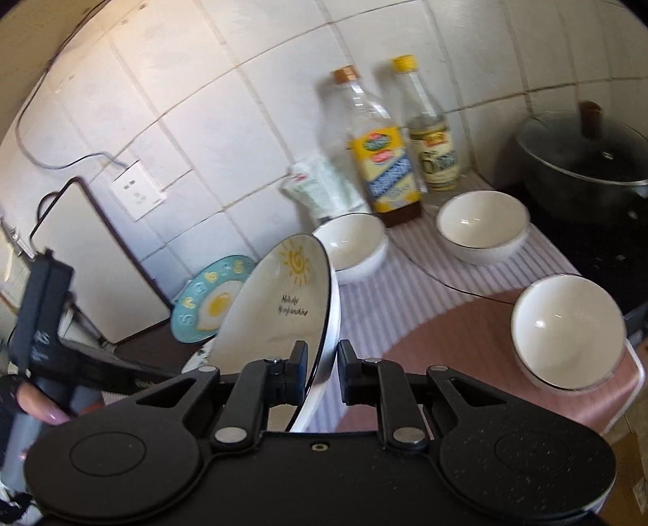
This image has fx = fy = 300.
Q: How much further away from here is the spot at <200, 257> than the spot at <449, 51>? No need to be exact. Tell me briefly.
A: Estimated 24 cm.
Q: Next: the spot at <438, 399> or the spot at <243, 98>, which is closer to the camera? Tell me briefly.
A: Looks like the spot at <438, 399>.
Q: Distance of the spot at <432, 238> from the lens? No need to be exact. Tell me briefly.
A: It's about 42 cm away.
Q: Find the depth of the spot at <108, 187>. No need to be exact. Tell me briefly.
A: Roughly 44 cm from the viewpoint.
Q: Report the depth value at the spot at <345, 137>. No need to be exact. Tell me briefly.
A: The depth is 44 cm.
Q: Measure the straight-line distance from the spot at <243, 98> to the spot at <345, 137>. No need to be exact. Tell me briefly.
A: Around 17 cm, point to point.
